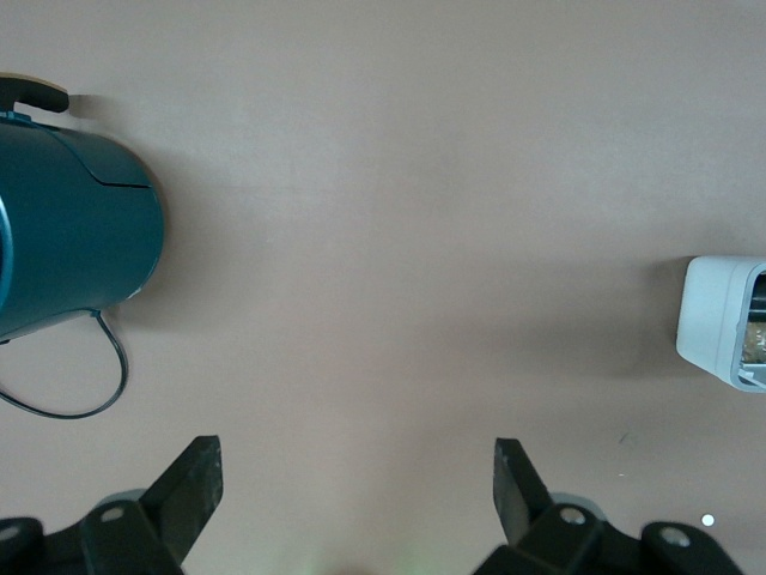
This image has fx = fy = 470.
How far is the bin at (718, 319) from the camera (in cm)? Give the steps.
Real span ≈ 14.7 cm
Edge pixels: (720, 256), (720, 379)
Apparent span = 379 − 256 = 123 px
Distance from the camera = focal length × real span ÷ apparent span = 470 × 14.7 ÷ 123 = 56.2 cm
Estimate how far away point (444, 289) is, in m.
0.625
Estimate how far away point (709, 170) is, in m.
0.592
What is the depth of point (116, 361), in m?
0.648
